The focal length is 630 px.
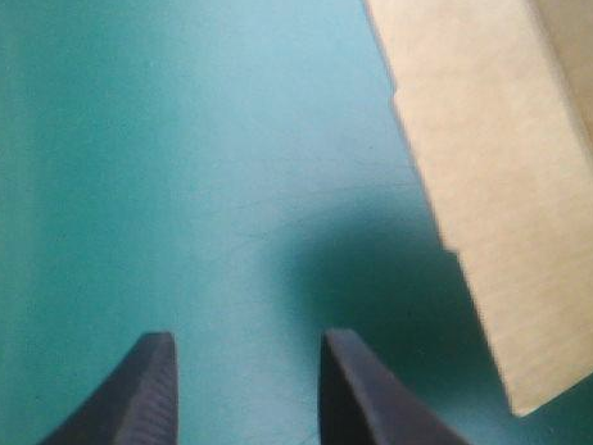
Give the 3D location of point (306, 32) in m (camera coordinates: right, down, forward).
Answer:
(0.006, -0.118, 0.394)

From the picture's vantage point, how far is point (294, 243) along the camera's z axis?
1.093 ft

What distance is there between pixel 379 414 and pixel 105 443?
0.036 meters

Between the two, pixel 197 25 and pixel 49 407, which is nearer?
pixel 49 407

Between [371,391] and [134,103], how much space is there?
0.968 ft

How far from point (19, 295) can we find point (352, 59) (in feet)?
0.767

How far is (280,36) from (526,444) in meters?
0.260

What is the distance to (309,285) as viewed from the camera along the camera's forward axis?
325 millimetres

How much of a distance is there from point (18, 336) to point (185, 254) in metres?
0.088

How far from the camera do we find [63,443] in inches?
3.08

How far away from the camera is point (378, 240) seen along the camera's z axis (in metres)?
0.341

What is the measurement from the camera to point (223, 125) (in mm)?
357

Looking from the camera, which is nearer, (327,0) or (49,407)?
(49,407)

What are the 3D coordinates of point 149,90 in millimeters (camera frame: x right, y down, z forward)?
(-85, -76, 359)

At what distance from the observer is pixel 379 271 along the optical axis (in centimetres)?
33.4

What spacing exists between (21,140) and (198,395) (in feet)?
0.548

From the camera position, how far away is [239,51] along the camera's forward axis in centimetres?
38.0

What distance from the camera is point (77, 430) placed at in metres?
0.082

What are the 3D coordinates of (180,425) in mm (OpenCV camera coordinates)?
(-53, 92, 286)

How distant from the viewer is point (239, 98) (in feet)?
1.203
